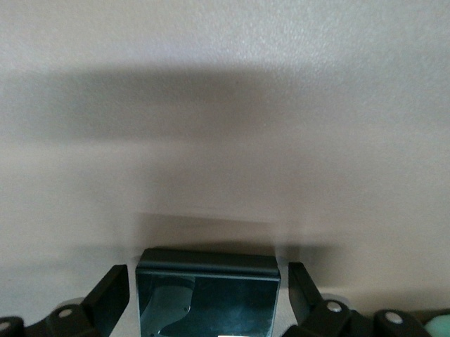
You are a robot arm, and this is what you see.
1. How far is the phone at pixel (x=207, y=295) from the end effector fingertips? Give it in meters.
0.027 meters
